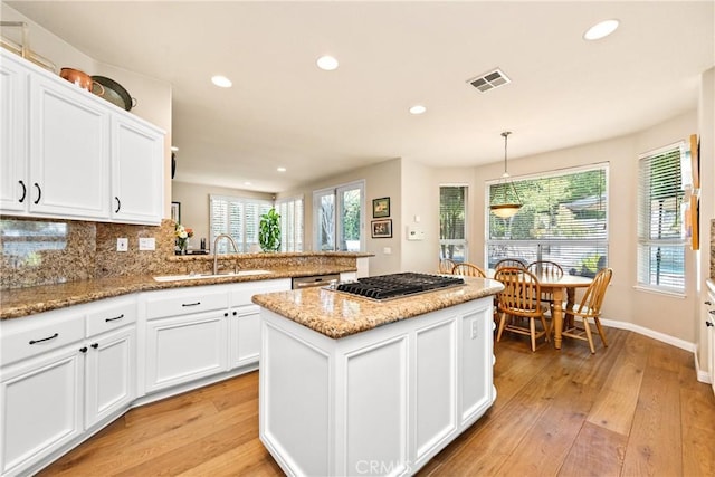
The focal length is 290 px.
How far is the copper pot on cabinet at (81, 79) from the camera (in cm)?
181.1
